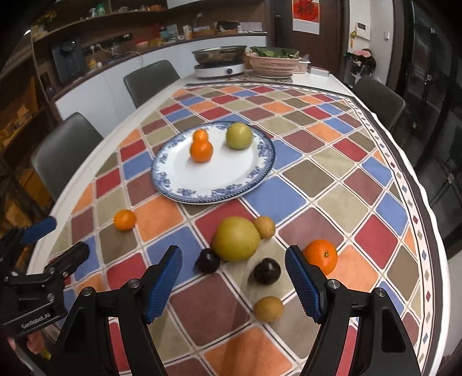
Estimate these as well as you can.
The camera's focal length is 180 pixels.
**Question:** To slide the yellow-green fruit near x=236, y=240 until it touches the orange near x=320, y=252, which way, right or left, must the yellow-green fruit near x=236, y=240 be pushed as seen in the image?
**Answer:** right

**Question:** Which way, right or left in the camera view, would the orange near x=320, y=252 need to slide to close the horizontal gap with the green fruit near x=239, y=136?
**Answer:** left

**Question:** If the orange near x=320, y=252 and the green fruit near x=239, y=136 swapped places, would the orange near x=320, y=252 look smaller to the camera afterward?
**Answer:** yes

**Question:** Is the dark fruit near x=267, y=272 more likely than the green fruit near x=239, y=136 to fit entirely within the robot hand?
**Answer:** yes

